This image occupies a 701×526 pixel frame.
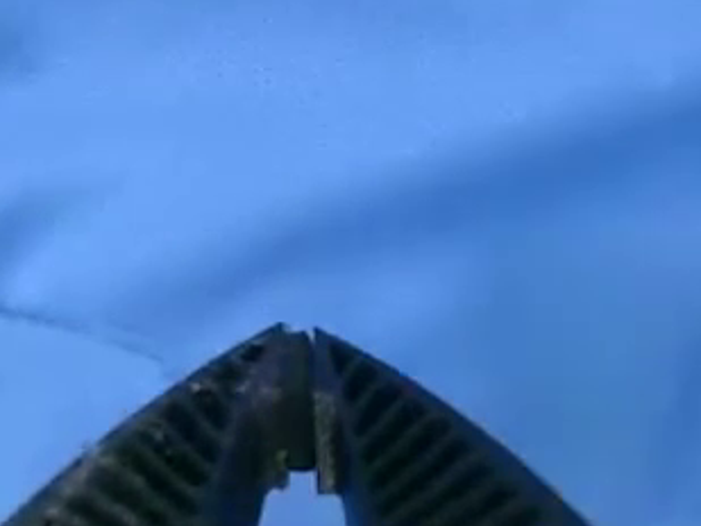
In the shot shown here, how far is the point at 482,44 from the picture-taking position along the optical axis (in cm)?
15.5

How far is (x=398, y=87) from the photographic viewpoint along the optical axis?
0.157 meters

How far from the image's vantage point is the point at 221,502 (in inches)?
4.09

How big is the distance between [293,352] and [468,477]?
33 mm

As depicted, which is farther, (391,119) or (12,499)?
(12,499)

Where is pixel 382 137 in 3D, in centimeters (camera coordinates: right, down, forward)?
(0.5, -2.0, 16.0)

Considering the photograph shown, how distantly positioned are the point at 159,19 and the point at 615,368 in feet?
0.312

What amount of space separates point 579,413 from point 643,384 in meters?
0.012

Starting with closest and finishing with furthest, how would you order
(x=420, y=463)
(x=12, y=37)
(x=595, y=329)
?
(x=420, y=463), (x=12, y=37), (x=595, y=329)

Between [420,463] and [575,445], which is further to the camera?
[575,445]

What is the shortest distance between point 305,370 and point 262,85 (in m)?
0.050

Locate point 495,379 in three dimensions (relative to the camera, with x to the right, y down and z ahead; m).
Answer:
(0.025, 0.020, 0.178)

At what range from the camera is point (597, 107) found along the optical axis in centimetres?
16.0

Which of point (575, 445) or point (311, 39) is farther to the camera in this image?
point (575, 445)

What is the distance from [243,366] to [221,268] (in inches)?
1.79

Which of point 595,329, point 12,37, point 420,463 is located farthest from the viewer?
point 595,329

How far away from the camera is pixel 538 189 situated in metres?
0.164

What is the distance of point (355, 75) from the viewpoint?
156 millimetres

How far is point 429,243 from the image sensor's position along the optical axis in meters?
0.167

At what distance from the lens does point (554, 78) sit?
0.517 feet

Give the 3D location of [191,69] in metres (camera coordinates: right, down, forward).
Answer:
(-0.024, -0.029, 0.155)

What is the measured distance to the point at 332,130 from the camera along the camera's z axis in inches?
6.26
